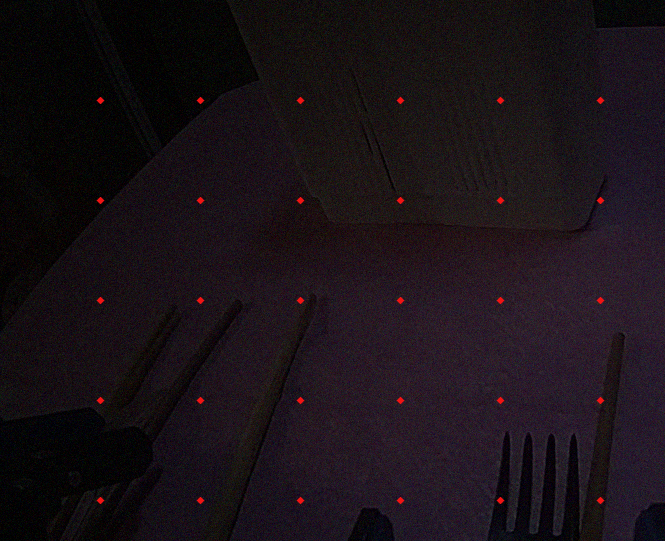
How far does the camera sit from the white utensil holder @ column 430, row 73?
About 228 mm.
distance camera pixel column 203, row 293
About 314 mm.
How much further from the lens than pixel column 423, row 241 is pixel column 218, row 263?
About 55 mm.
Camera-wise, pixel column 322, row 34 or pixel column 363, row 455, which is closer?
Pixel column 363, row 455.
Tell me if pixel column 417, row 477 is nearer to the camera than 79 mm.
Nope.
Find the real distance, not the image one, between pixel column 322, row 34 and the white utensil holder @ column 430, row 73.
About 46 mm.
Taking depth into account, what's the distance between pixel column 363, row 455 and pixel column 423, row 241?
About 109 mm.
